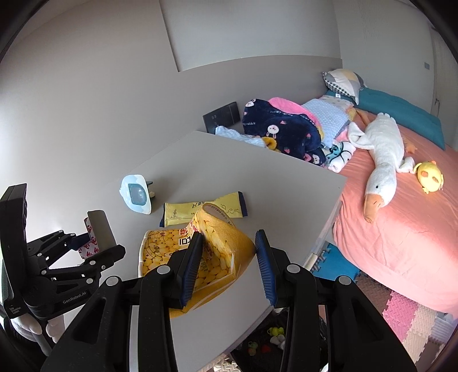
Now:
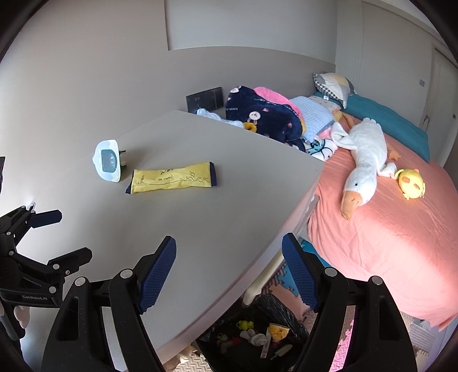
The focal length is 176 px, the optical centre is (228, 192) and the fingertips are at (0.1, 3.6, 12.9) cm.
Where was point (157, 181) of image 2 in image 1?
[190, 214]
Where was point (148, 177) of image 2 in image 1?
[180, 211]
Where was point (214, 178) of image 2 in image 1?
[245, 208]
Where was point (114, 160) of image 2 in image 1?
[142, 193]
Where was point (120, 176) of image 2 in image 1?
[151, 209]
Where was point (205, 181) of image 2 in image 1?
[236, 212]
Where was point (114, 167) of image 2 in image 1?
[144, 201]
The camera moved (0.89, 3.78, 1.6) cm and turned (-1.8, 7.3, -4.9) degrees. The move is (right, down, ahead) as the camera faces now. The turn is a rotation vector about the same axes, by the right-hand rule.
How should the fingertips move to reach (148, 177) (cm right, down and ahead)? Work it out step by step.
Same point in image 1: (180, 211)
Lens distortion: too large to triangulate
Estimated depth ≈ 25.1 cm
Right of the camera ≈ -12.5 cm
Down from the camera ≈ -2.3 cm
Offset = (right, down, depth) - fingertips = (-12.5, -2.3, 25.1) - (0.1, 3.6, 12.9) = (-12.6, -5.9, 12.2) cm
Between the fingers? no
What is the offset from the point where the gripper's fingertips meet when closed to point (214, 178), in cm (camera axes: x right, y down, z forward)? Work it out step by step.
Same point in image 1: (245, 208)
Lens distortion: small
Corrected for the turn = (245, 208) rotated by (1.8, -7.3, 4.9) degrees = (221, 203)
Disparity in y = 203 - 178 = 25 px
Pixels from centre = 203 - 192 = 11 px
Depth = (focal length * move down - pixels from centre * move ahead) / disparity = (176 * 3.78 - 11 * 1.6) / 25 = (665.28 - 17.6) / 25 = 647.68 / 25 = 25.9 cm
Right of the camera = (x - centre x) * depth / focal length = (214 - 228) * 25.9 / 176 = -2.1 cm
Down from the camera = (y - centre y) * depth / focal length = (178 - 192) * 25.9 / 176 = -2.1 cm
Offset = (right, down, depth) - fingertips = (-2.1, -2.1, 25.9) - (0.1, 3.6, 12.9) = (-2.2, -5.7, 13.0) cm
Between the fingers? no
